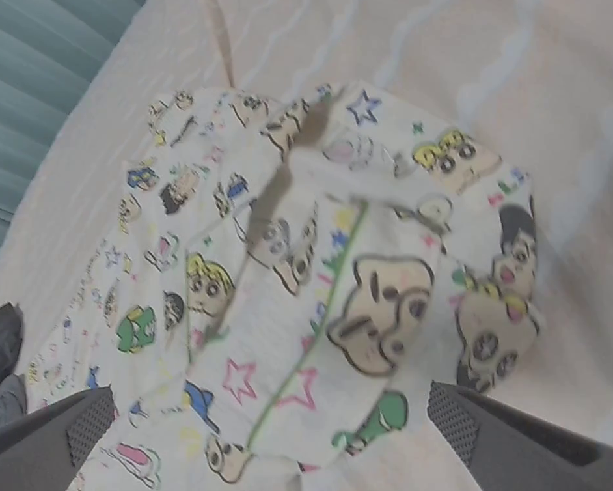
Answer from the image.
[request] For the surface at [364, 111] and the surface at [366, 457], how much farther from the camera is the first? Roughly is fine.
[reply] 7 centimetres.
[request] For the surface at [5, 142] and the surface at [30, 25], how much farther from the camera is the first? Roughly is fine.
[reply] 20 centimetres.
[request] For the surface at [42, 337] and the surface at [291, 104], how much farther from the camera is the first? Roughly is fine.
[reply] 24 centimetres.
